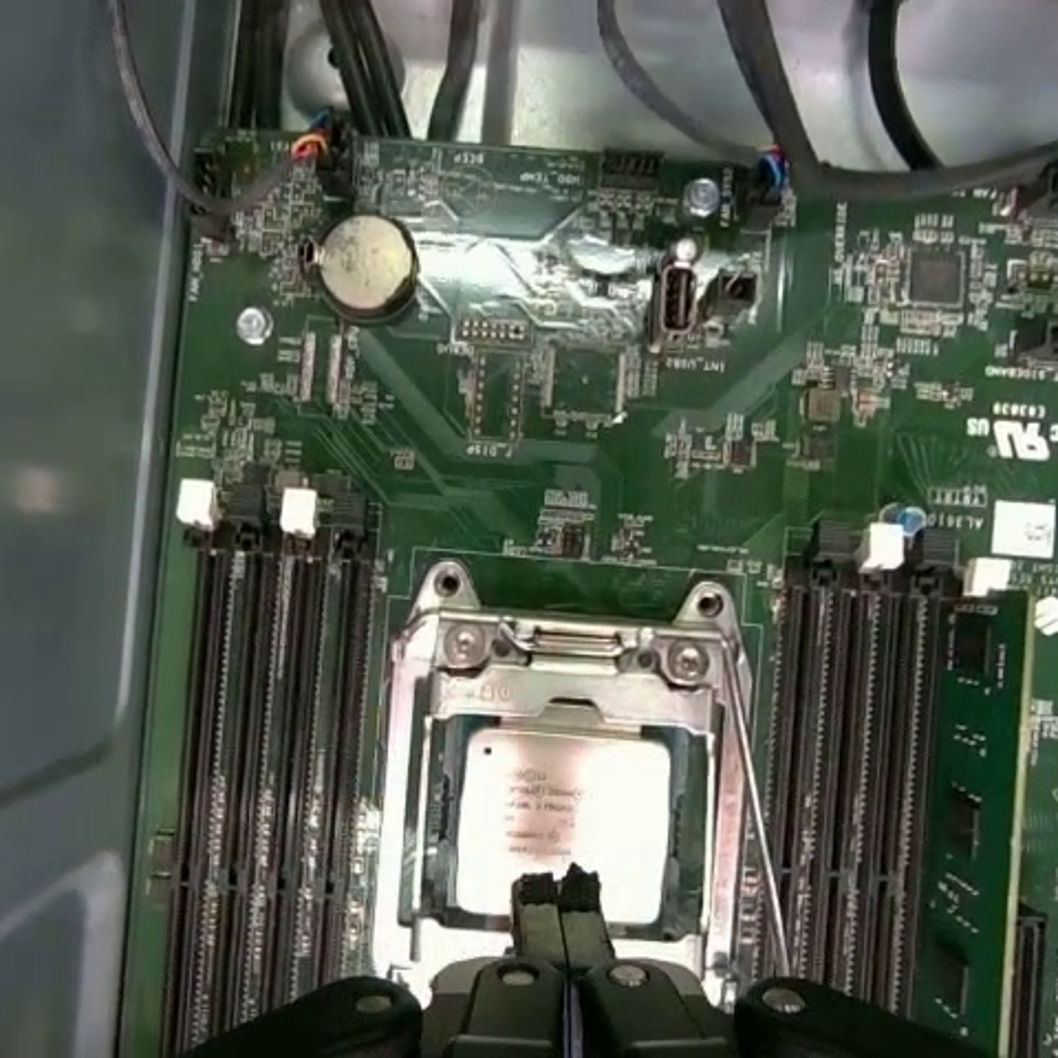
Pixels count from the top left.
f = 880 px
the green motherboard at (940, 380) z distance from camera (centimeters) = 18.7
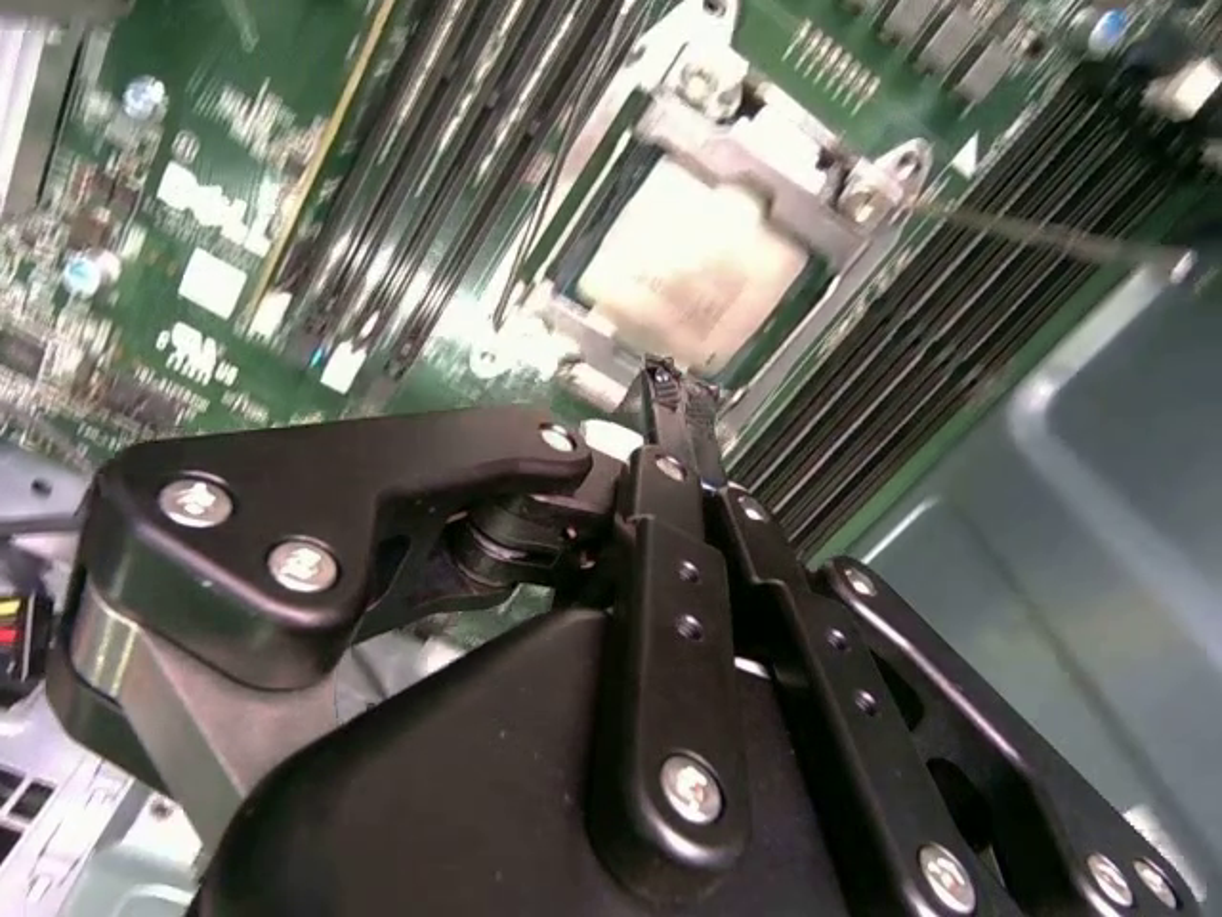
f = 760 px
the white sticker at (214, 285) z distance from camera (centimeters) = 18.4
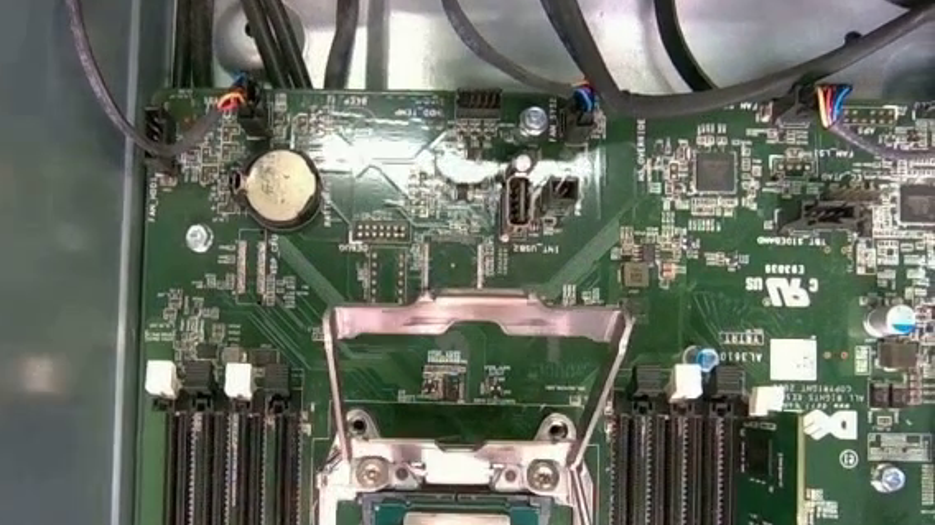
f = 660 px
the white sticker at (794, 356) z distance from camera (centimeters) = 18.2
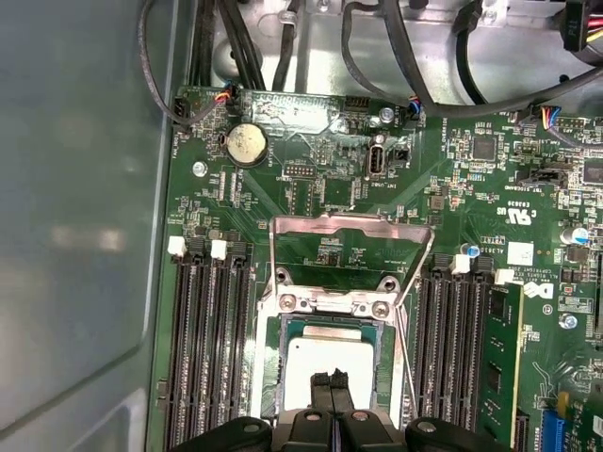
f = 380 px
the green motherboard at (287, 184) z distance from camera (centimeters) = 19.4
